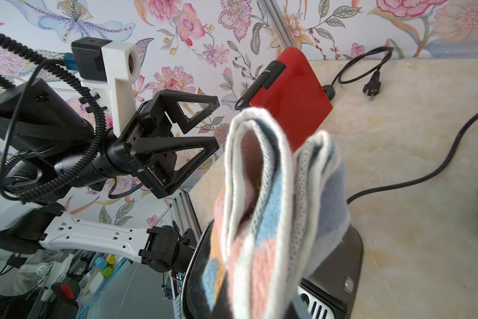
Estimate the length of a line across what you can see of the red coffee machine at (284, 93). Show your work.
Physical size ≈ 21.3 cm
Edge pixels: (261, 74), (320, 123)
Apparent size = √((320 - 261)² + (123 - 74)²) = 77 px
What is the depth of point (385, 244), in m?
0.311
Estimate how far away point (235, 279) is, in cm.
6.3
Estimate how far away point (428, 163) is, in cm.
33.6
